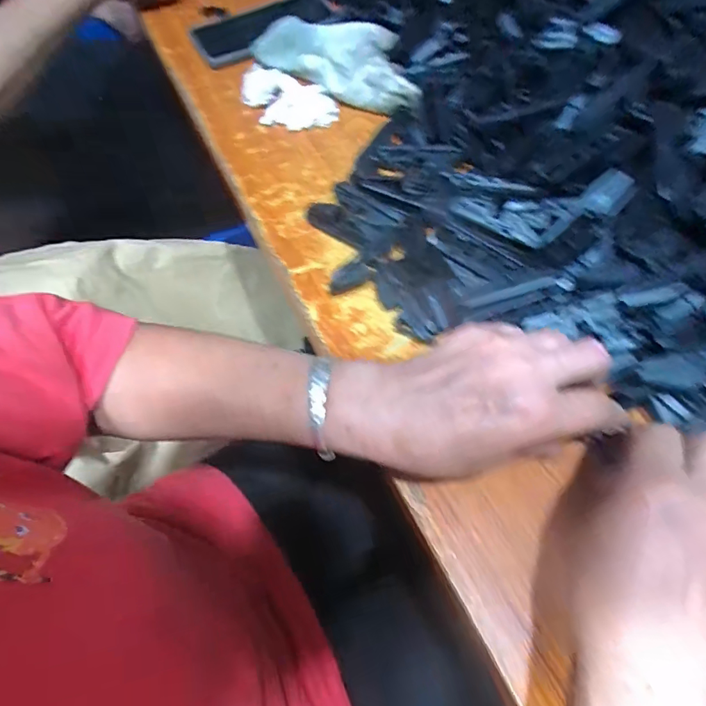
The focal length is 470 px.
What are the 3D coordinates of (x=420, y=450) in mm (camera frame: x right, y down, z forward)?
(35, 51, 243)

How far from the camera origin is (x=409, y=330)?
0.342 meters

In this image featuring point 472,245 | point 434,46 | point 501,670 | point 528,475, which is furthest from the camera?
point 434,46

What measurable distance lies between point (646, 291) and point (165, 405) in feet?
1.015

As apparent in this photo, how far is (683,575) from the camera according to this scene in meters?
0.197

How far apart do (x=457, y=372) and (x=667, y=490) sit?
107mm

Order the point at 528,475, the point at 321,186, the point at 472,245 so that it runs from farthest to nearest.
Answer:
the point at 321,186, the point at 472,245, the point at 528,475

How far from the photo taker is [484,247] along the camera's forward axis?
337 millimetres

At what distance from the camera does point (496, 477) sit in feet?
0.961

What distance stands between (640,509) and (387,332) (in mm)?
195

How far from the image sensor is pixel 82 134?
0.616 metres

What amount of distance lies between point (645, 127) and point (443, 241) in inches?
6.44

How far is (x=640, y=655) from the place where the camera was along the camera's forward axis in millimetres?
193

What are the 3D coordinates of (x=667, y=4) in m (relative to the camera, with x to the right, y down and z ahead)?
(0.243, -0.268, 0.361)

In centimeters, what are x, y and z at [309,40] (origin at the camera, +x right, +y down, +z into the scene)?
(-4.8, -34.5, 51.5)

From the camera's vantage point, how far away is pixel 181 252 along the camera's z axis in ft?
2.472

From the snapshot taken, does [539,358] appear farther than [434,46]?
No

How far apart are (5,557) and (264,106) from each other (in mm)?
443

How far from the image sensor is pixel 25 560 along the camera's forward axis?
0.678 feet

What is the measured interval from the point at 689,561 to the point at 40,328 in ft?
1.139

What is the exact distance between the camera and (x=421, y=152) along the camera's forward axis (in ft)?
1.394

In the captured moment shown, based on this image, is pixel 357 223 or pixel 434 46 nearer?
pixel 357 223

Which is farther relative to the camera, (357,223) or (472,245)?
(357,223)
